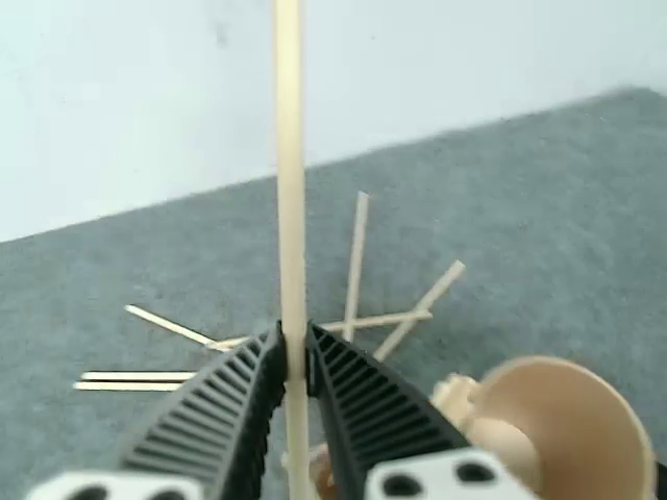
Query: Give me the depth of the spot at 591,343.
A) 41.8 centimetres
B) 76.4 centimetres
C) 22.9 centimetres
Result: A) 41.8 centimetres
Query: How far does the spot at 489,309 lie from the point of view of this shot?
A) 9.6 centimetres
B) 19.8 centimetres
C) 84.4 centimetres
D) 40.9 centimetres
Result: D) 40.9 centimetres
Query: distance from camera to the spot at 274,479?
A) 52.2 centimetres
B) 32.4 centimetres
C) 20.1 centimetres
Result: B) 32.4 centimetres
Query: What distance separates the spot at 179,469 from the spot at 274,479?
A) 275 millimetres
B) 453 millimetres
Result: A) 275 millimetres
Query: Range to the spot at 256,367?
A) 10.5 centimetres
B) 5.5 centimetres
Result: A) 10.5 centimetres
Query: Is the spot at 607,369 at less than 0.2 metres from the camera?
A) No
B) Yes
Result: A) No
